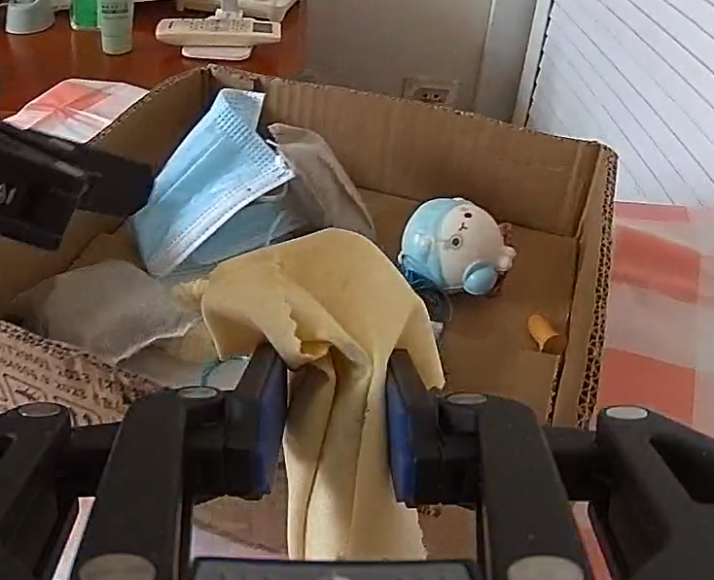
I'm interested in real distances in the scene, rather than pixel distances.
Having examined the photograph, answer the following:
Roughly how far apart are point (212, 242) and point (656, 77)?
0.49 m

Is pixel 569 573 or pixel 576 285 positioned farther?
pixel 576 285

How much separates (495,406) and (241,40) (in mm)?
703

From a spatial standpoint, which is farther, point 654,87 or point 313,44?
point 313,44

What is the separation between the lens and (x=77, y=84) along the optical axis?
1.776ft

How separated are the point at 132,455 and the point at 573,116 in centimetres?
85.4

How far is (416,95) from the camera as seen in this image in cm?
108.5

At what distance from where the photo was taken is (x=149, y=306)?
294 mm

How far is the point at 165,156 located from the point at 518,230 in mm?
212

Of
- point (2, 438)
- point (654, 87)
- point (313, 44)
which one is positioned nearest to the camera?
point (2, 438)

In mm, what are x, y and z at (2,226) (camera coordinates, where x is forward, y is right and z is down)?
(142, -76, -12)

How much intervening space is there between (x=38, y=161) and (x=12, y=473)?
0.09 metres

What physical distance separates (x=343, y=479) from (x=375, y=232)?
28.5cm

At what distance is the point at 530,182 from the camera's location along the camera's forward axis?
40.3cm

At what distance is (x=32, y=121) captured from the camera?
0.48 metres

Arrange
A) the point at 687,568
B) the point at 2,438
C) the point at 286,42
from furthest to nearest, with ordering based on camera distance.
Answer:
the point at 286,42, the point at 2,438, the point at 687,568

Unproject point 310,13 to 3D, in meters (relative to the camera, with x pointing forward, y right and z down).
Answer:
(0.990, -0.066, -0.397)

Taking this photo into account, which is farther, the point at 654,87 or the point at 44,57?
the point at 44,57

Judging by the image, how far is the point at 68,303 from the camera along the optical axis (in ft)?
0.95

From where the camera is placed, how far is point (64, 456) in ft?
0.28

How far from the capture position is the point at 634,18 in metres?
0.67

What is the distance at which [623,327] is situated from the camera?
14.52 inches

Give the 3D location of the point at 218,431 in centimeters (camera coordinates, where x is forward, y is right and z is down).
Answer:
(9.6, -1.9, 1.9)
